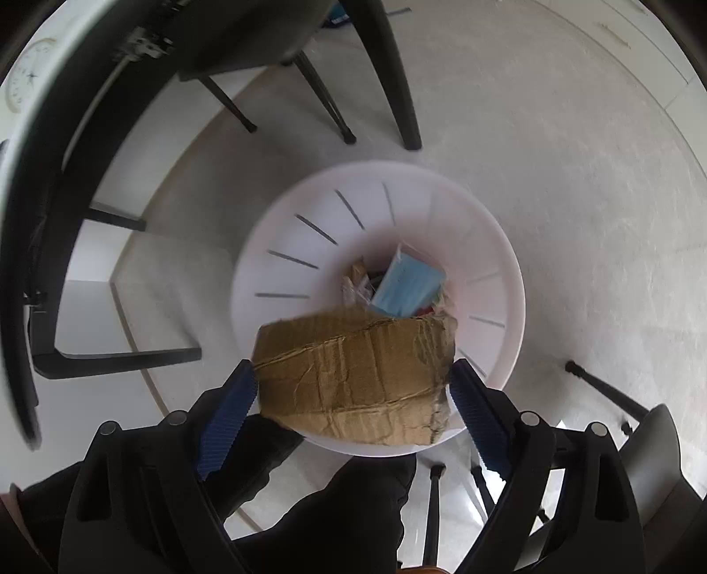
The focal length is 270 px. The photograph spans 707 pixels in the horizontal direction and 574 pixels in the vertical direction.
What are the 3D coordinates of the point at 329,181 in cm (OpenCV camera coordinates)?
(-1.9, -9.1, 21.4)

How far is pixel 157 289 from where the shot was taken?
3.197 ft

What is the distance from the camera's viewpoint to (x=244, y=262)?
216 mm

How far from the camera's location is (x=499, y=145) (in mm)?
635

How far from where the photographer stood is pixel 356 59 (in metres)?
0.760

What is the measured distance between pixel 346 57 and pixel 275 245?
1018mm

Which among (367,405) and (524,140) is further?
(524,140)

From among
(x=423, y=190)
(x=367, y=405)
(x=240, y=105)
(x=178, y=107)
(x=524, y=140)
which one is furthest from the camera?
(x=240, y=105)

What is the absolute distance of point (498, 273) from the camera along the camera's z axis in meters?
0.206

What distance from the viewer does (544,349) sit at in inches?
23.52

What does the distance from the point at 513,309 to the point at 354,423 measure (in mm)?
161

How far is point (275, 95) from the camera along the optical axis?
840 millimetres

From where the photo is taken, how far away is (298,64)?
439 mm

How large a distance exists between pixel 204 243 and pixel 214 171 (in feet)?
0.971

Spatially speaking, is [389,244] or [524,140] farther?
[524,140]

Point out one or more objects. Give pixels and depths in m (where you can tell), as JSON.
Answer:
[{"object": "white slotted bin", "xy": [309, 230], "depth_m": 0.266}, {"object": "blue face mask", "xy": [407, 283]}]

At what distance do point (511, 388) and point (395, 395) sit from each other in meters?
0.708

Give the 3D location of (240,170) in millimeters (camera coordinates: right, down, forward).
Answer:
(-407, -438, 860)
